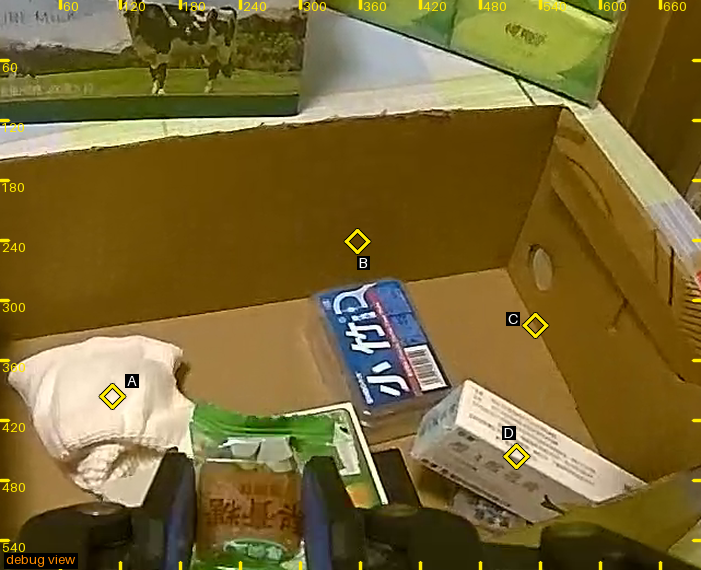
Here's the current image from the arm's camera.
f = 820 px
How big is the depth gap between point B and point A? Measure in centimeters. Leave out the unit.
9.3
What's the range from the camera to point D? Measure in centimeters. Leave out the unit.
35.1
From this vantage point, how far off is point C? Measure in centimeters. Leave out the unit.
49.6
